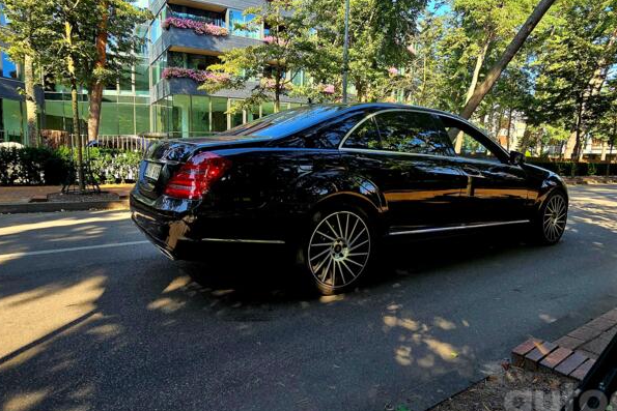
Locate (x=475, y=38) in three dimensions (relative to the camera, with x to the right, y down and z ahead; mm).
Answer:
(11143, -11135, 28047)

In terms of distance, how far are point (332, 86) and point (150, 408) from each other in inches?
1041

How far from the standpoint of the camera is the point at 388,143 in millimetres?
4178

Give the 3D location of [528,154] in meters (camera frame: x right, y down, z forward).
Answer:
(18.74, -4.33, 35.87)

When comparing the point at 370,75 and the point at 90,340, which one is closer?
the point at 90,340

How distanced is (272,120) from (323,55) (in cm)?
1228

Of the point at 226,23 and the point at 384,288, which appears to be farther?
the point at 226,23

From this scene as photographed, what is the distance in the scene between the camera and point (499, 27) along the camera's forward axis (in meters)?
25.3

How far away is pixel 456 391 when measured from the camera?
2.44 meters

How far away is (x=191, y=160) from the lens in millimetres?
3386

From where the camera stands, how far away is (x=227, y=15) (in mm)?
27655

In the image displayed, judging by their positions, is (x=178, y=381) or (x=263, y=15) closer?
(x=178, y=381)

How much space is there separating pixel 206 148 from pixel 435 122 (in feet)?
8.53

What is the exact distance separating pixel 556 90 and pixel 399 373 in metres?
30.4

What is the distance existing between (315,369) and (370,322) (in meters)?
0.81

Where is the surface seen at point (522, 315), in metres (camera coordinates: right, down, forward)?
(1.78, 0.91, 3.52)

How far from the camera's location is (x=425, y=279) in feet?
14.3

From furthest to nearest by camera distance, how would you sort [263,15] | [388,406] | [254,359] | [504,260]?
[263,15]
[504,260]
[254,359]
[388,406]

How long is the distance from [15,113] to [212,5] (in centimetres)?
1532

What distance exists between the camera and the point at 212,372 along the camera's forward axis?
262cm

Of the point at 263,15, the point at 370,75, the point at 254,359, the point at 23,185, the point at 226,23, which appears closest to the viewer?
the point at 254,359

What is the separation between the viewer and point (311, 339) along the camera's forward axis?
9.99ft

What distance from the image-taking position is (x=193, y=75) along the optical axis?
85.6 feet
